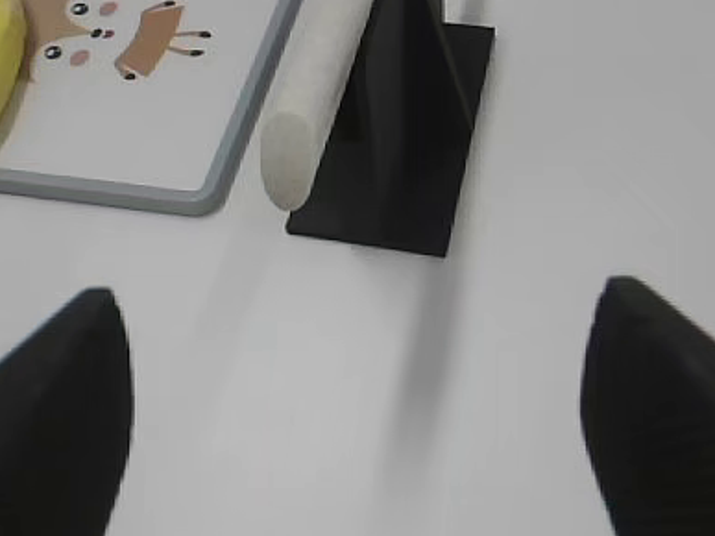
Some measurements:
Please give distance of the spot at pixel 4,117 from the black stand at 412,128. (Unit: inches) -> 9 in
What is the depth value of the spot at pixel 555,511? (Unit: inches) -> 14 in
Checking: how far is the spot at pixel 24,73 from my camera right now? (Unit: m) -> 0.50 m
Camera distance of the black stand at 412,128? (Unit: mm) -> 437 mm
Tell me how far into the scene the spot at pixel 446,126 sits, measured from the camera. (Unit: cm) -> 45 cm
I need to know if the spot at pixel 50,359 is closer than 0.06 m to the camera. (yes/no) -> no
